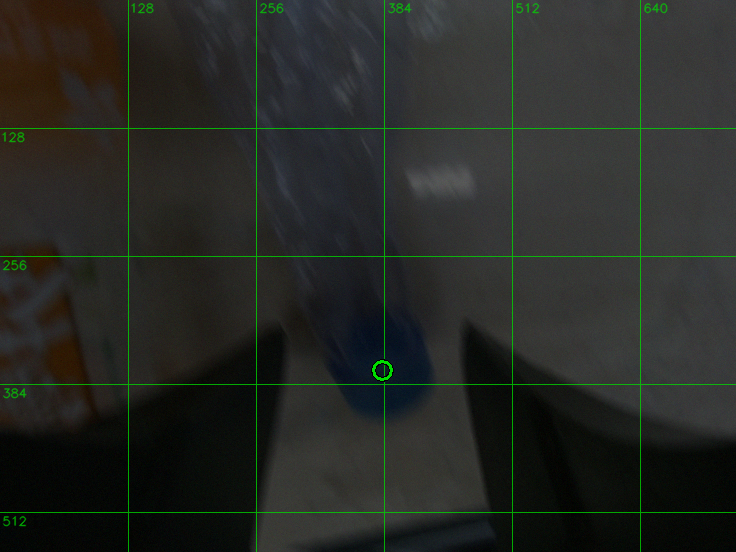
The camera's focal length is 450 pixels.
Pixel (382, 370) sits 0.014 m from the gripper's fingertips.
